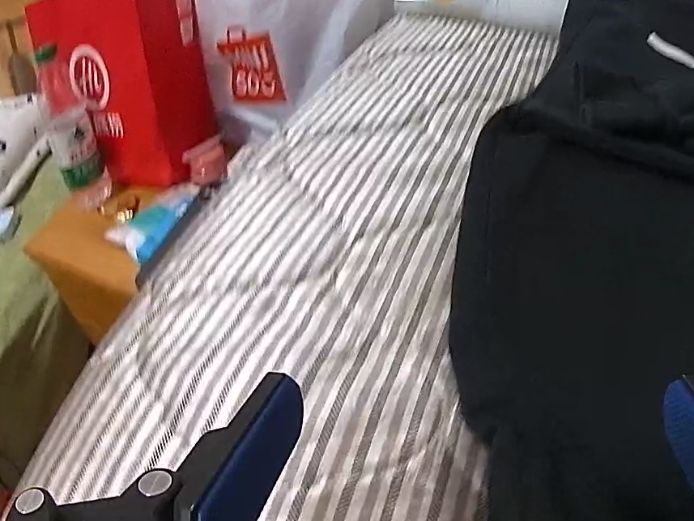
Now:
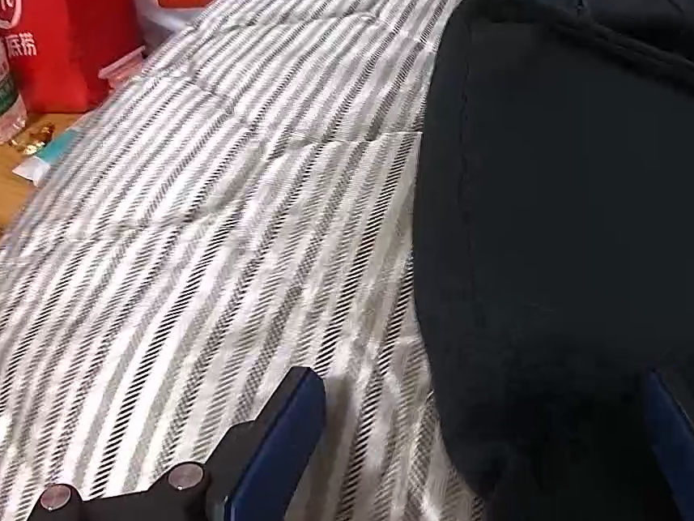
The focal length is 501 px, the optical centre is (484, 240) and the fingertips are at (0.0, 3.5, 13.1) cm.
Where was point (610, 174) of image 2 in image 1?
[594, 251]
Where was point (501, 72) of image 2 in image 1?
[518, 176]
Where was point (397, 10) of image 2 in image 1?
[441, 122]
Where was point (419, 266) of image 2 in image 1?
[457, 313]
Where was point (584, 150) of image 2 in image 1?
[576, 234]
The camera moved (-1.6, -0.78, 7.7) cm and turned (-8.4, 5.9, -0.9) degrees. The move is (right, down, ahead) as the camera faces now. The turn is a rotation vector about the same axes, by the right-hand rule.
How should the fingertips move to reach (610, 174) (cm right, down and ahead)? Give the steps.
In image 1: (594, 251)
Lens distortion: small
Without the rotation = (594, 251) rotated by (8.4, -5.9, 0.9) degrees = (542, 179)
Parallax in x = 542 - 610 = -68 px
Pixels from centre = 542 - 484 = 58 px
Depth = (focal length * move right - pixels from centre * move ahead) / parallax = (501 * (-1.6) - 58 * 7.7) / (-68) = (-801.6 - 446.6) / (-68) = -1248.2 / (-68) = 18.4 cm
Right of the camera: about 4.8 cm
Down from the camera: about -2.5 cm
Offset = (right, down, depth) - fingertips = (4.8, -2.5, 18.4) - (0.0, 3.5, 13.1) = (4.8, -6.0, 5.3) cm
Between the fingers? no
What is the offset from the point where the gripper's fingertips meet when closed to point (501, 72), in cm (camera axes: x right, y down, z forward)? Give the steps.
In image 1: (518, 176)
Lens distortion: small
Without the rotation = (518, 176) rotated by (8.4, -5.9, 0.9) degrees = (468, 100)
Parallax in x = 468 - 501 = -33 px
Pixels from centre = 468 - 484 = -16 px
Depth = (focal length * move right - pixels from centre * move ahead) / parallax = (501 * (-1.6) - (-16) * 7.7) / (-33) = (-801.6 - (-123.2)) / (-33) = -678.4 / (-33) = 20.6 cm
Right of the camera: about 0.7 cm
Down from the camera: about -7.2 cm
Offset = (right, down, depth) - fingertips = (0.7, -7.2, 20.6) - (0.0, 3.5, 13.1) = (0.7, -10.7, 7.5) cm
Between the fingers? no
